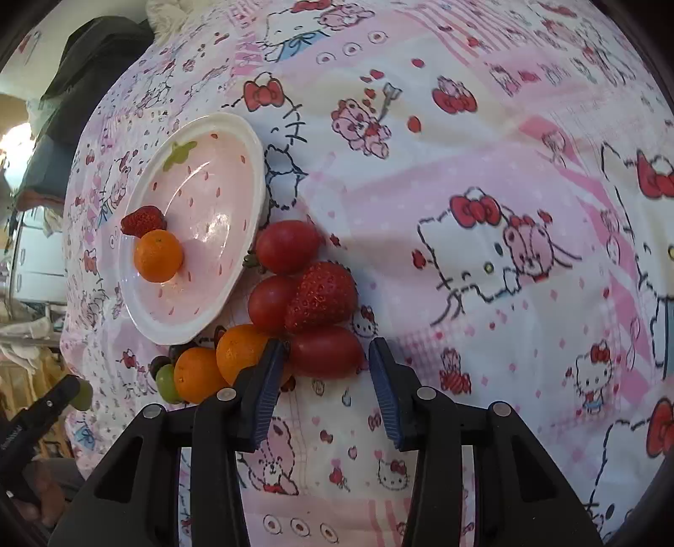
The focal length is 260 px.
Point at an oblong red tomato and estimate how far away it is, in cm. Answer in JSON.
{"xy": [327, 352], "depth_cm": 11.7}
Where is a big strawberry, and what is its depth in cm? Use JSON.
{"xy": [322, 295], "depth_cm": 11.8}
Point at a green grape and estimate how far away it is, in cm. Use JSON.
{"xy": [167, 381], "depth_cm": 16.6}
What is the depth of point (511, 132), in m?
0.097
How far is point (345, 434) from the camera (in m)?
0.119
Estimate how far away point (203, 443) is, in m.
0.055
